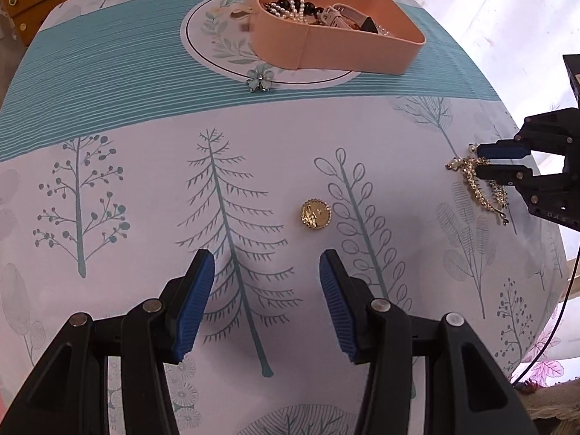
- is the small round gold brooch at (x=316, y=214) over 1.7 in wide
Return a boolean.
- False
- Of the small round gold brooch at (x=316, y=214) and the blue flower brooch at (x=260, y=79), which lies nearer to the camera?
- Going with the small round gold brooch.
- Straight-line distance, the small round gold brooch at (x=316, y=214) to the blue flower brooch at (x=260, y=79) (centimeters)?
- Close to 11.3 cm.
